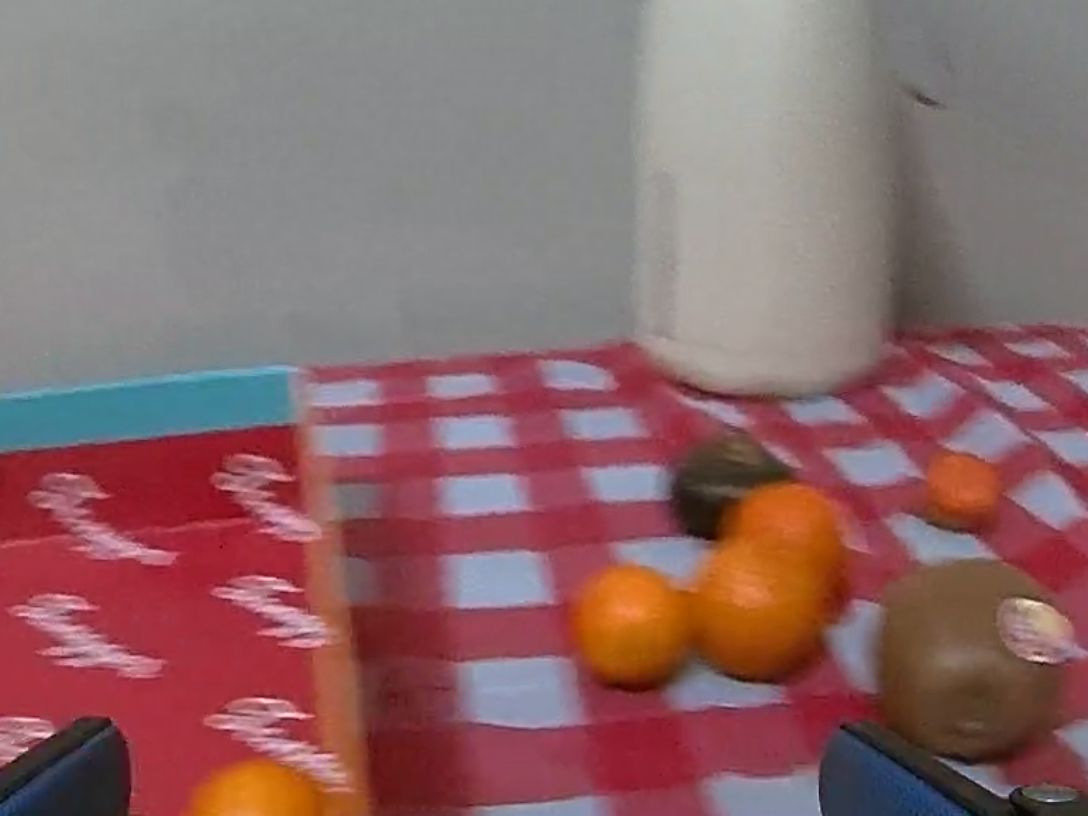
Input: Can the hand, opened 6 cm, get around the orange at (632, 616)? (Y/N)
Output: Y
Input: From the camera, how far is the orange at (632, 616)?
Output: 26.5 cm
